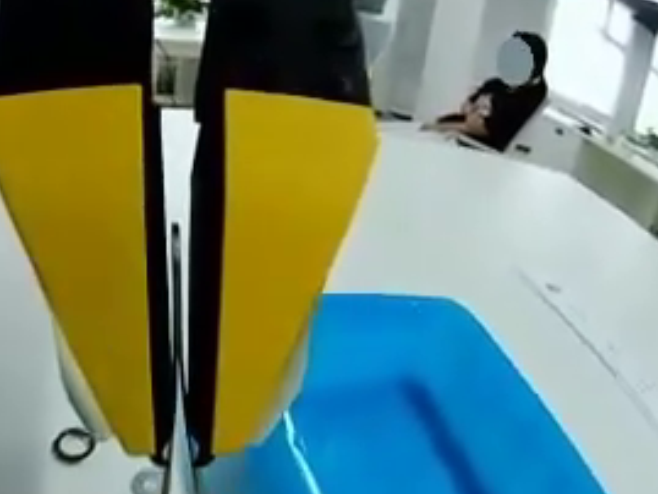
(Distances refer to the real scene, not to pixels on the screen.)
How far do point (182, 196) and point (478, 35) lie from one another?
406.2cm

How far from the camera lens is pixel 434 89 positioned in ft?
14.402

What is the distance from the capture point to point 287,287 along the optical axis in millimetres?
64

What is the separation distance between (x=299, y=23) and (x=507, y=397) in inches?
7.50

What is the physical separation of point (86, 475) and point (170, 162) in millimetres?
384

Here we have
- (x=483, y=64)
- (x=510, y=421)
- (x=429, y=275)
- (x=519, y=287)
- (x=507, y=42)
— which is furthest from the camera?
(x=483, y=64)

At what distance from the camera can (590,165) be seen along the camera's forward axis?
2.817 m

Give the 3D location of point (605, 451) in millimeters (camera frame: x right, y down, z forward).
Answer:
(179, 109, 270)

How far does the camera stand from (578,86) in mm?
4649

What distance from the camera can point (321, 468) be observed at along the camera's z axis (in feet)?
0.664

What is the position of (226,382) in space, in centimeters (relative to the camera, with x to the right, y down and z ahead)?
(-1.2, 1.7, 6.1)

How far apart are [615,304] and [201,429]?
530 millimetres

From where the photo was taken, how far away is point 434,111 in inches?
173.59

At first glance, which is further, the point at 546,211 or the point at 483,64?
the point at 483,64

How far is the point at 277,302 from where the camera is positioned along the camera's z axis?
6.3 centimetres

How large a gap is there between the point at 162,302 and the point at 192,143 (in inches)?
21.70

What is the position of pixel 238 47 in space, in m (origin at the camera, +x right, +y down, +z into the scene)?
(-0.011, -0.028, 0.068)

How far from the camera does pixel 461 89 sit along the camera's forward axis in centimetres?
406.1

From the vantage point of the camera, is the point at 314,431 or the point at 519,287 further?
the point at 519,287

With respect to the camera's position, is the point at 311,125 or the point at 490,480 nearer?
the point at 311,125

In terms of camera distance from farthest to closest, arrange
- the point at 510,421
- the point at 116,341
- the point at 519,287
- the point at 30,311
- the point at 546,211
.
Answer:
the point at 546,211 → the point at 519,287 → the point at 30,311 → the point at 510,421 → the point at 116,341

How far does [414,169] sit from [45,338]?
542mm

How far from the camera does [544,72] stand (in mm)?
2186
